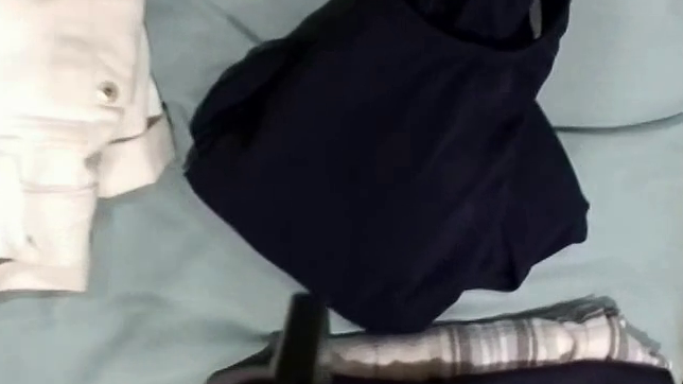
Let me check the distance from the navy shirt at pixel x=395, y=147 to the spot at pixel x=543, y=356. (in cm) 19.4 cm
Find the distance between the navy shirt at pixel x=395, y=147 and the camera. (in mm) 418 mm
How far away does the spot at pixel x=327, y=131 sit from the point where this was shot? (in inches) 16.3 in
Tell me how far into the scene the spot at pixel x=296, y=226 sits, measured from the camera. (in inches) 17.2 in
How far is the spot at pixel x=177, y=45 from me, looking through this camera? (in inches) 16.9 in
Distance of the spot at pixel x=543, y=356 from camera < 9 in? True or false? false
